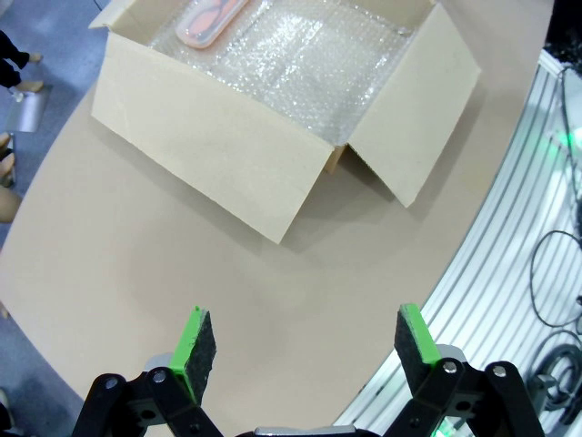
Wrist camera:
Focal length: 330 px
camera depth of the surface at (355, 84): 40.9 centimetres
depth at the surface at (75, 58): 150.1 centimetres
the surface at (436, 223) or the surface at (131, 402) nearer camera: the surface at (131, 402)
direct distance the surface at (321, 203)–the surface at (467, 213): 20.1 centimetres
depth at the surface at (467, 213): 40.2 centimetres
